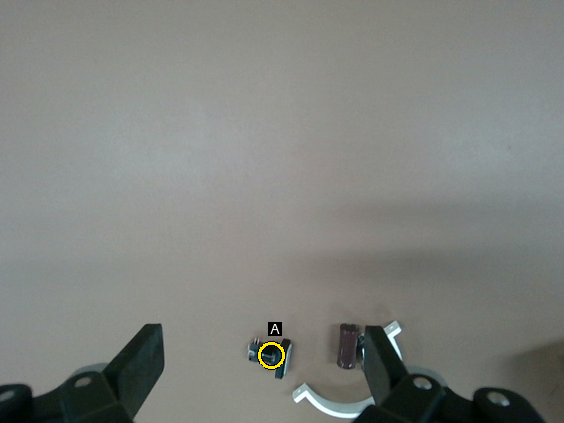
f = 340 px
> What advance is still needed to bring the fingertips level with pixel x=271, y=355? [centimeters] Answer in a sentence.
The gripper's remaining advance to be level with pixel x=271, y=355 is 34.0 centimeters.
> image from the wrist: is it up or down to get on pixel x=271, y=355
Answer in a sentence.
In the gripper's camera frame, the direction toward pixel x=271, y=355 is down.
